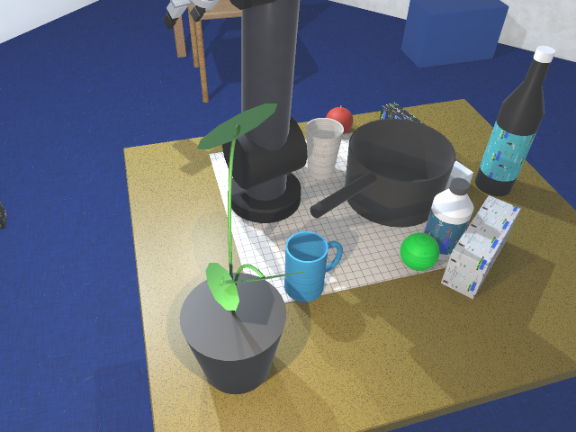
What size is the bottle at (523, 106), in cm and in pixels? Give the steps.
Physical size ≈ 30.4 cm
Edge pixels: (486, 193), (549, 47)
Size in the image = √((549 - 486)² + (193 - 47)²) = 159 px
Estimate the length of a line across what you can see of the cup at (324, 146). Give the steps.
Physical size ≈ 12.5 cm
Edge pixels: (324, 118), (324, 179)
Size in the image = 179 - 118 = 61 px
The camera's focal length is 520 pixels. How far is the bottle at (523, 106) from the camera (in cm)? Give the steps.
Depth = focal length × physical size / size in the image = 520 × 30.4 / 159 = 99.4 cm
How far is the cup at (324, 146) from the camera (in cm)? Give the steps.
Depth = focal length × physical size / size in the image = 520 × 12.5 / 61 = 106.6 cm
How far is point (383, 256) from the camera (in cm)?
93.7
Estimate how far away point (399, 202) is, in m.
0.946
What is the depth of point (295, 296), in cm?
85.4
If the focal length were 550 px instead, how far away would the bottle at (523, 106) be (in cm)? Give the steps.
Depth = focal length × physical size / size in the image = 550 × 30.4 / 159 = 105.2 cm
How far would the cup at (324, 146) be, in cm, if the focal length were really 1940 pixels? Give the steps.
Depth = focal length × physical size / size in the image = 1940 × 12.5 / 61 = 397.5 cm
